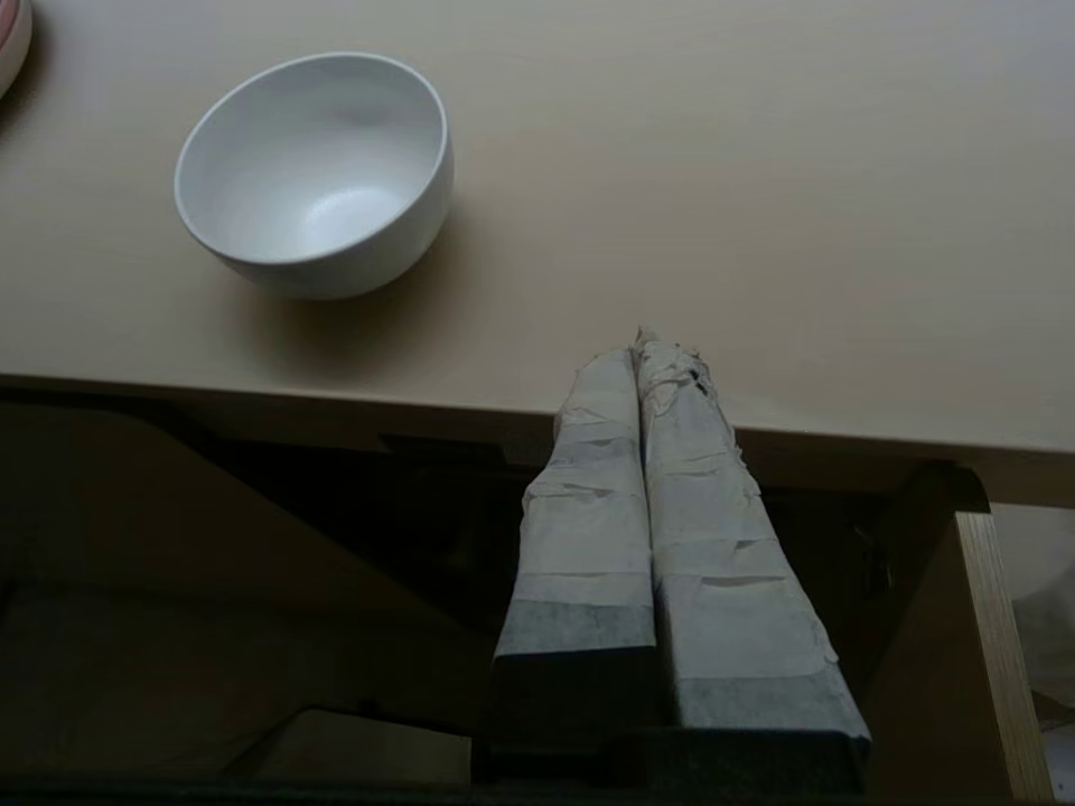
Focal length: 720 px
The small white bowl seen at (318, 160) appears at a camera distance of 35.3 cm.
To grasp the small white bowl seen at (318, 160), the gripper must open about 11.9 cm.
